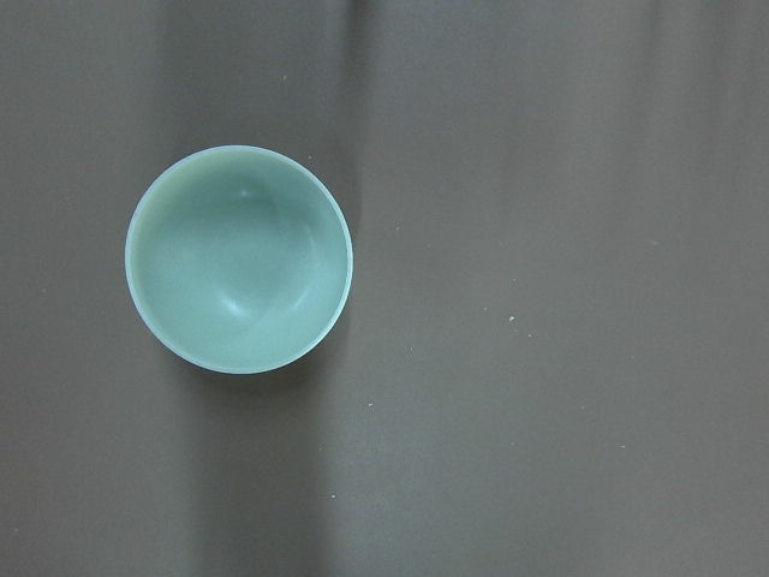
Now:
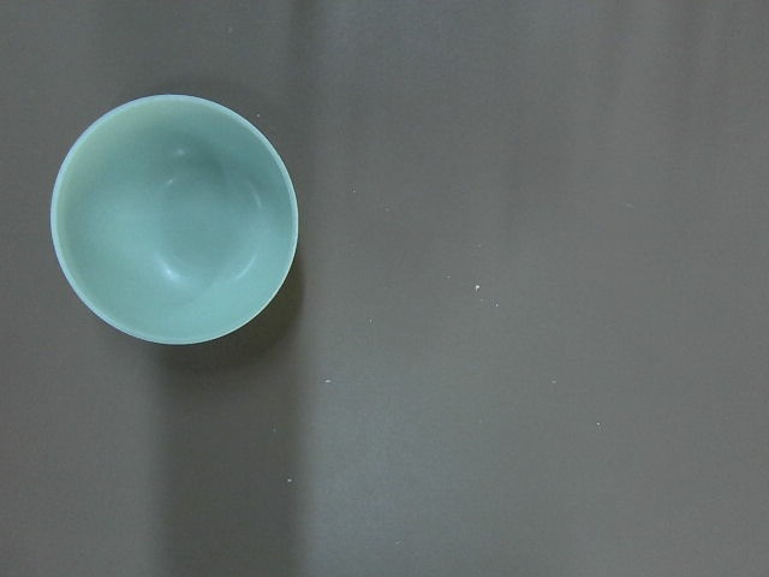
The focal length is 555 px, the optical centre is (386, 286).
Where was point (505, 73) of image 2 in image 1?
[540, 121]
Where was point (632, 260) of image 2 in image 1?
[657, 295]
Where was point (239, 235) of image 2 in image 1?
[291, 268]
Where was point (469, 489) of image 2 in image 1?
[501, 507]
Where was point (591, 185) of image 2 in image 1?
[619, 225]
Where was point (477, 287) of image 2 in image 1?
[511, 319]
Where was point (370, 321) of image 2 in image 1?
[411, 349]
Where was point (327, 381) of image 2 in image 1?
[370, 404]
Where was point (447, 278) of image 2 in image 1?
[483, 310]
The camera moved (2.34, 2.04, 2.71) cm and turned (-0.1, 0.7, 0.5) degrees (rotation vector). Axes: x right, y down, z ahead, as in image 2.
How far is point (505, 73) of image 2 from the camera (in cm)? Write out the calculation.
Same point in image 1: (540, 121)
Lens distortion: small
Corrected for the turn = (540, 121) rotated by (0.1, -0.7, -0.5) degrees = (531, 119)
Parallax in y = 119 - 73 = 46 px
Pixels from centre = 119 - 286 = -167 px
Depth = (focal length * move down - pixels from centre * move ahead) / parallax = (555 * 2.04 - (-167) * 2.71) / 46 = (1132.2 - (-452.57)) / 46 = 1584.77 / 46 = 34.5 cm
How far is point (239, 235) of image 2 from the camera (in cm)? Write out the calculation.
Same point in image 1: (291, 268)
Lens distortion: small
Corrected for the turn = (291, 268) rotated by (0.1, -0.7, -0.5) degrees = (284, 268)
Parallax in x = 284 - 239 = 45 px
Pixels from centre = 284 - 386 = -102 px
Depth = (focal length * move right - pixels from centre * move ahead) / parallax = (555 * 2.34 - (-102) * 2.71) / 45 = (1298.7 - (-276.42)) / 45 = 1575.12 / 45 = 35.0 cm
